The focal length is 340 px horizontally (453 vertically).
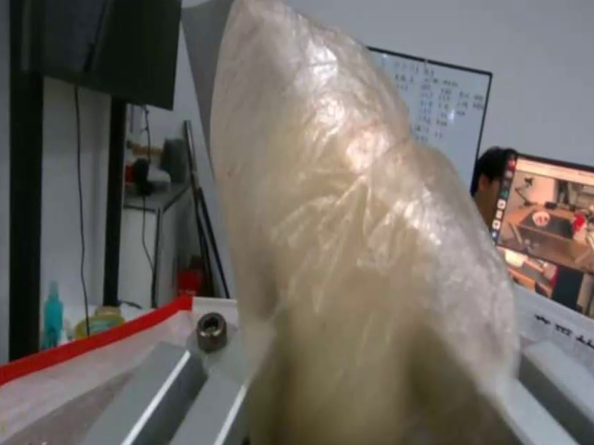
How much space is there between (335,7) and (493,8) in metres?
1.281

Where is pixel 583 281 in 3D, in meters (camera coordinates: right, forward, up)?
(0.819, 0.988, -0.127)

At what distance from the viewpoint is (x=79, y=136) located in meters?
1.027

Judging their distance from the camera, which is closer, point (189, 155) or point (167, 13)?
point (167, 13)

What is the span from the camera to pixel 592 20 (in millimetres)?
2866

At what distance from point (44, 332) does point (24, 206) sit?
1.072 ft

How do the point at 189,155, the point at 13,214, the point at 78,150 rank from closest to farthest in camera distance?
the point at 13,214
the point at 78,150
the point at 189,155

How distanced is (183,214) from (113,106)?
1.346 metres

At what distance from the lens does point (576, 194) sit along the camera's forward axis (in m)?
1.018

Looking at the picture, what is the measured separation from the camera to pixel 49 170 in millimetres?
907

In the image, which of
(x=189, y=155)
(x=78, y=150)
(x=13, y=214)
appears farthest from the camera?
(x=189, y=155)

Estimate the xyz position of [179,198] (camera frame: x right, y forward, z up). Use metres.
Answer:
(-0.782, 2.275, 0.118)

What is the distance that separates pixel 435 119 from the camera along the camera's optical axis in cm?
281.2

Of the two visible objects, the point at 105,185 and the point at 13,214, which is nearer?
the point at 13,214

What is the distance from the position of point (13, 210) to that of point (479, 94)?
3.076 metres

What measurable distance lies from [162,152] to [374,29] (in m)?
1.775

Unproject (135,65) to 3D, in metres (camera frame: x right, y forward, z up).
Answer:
(-0.491, 1.040, 0.358)

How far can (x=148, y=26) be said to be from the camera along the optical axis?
1.098 m

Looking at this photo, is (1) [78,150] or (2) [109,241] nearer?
(1) [78,150]

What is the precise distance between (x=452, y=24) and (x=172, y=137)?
2319 millimetres

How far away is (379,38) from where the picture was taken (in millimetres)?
2740

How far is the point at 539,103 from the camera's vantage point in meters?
2.934

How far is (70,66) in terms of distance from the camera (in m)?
0.723
